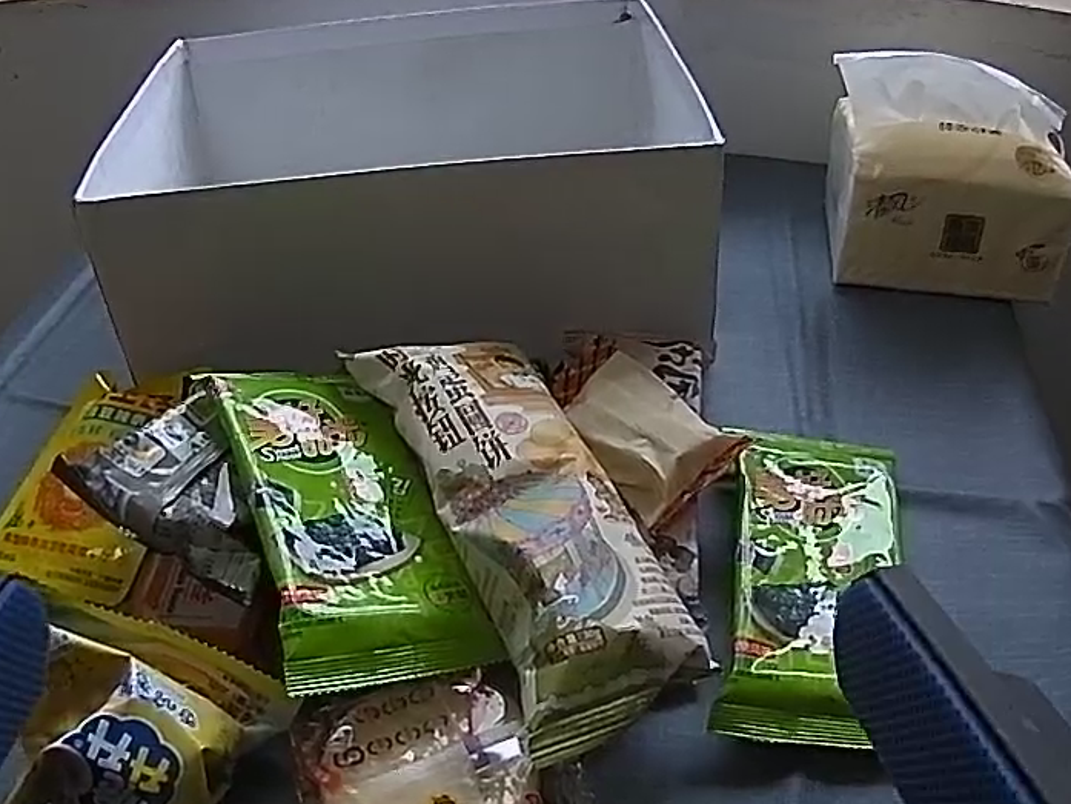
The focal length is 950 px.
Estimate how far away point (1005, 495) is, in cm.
35.8
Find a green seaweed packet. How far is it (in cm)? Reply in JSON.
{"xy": [821, 517], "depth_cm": 34.6}
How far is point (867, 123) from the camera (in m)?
0.469
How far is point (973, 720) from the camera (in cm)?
7.6
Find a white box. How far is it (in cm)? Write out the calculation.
Location: (300, 197)
Opposite edges: (74, 206), (721, 168)
Apparent span = √((721 − 74)² + (206 − 168)²) = 648 px
Physical span ≈ 28.5 cm
Depth = focal length × physical span ÷ apparent span = 950 × 28.5 ÷ 648 = 41.8 cm
